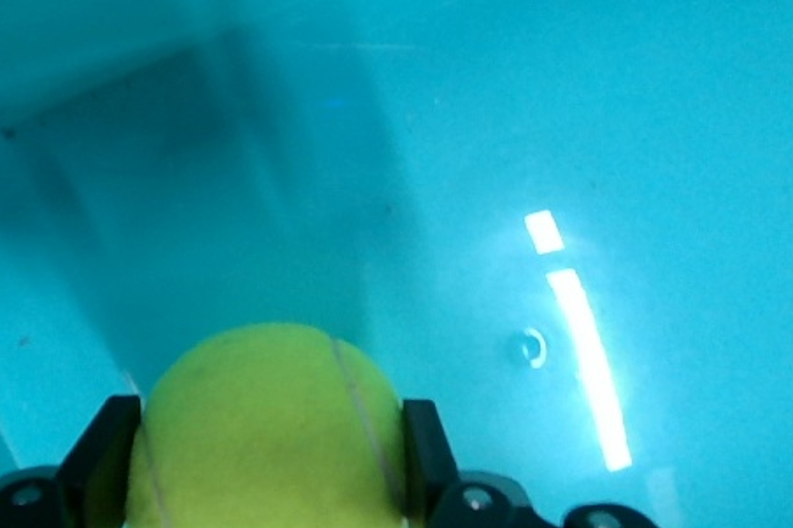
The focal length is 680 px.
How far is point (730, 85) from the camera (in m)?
0.17
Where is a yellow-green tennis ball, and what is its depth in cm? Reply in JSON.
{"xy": [265, 465], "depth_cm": 13.2}
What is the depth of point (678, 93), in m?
0.17
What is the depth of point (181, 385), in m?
0.14
